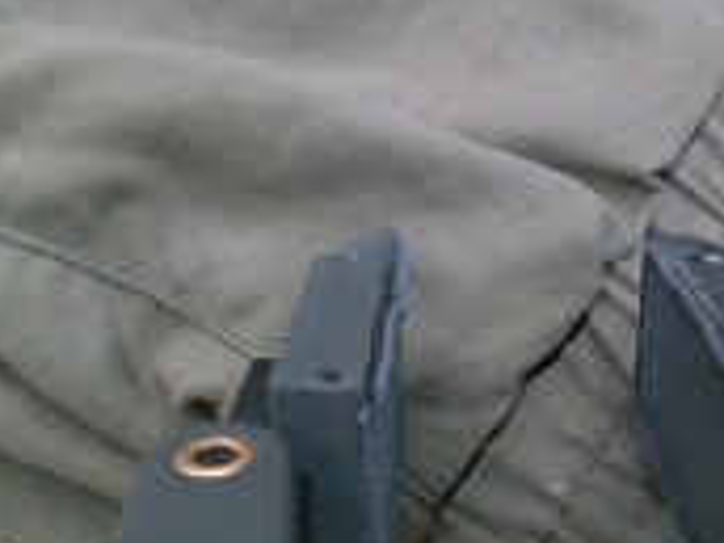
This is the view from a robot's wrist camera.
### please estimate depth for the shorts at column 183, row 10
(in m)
Approx. 0.137 m

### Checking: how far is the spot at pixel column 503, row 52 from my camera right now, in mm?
Approx. 128 mm

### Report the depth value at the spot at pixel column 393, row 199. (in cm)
Approx. 10.1 cm

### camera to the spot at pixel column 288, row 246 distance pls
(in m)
Approx. 0.102 m

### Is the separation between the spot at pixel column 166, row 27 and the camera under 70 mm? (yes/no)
No

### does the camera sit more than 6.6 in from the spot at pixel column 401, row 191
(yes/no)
No

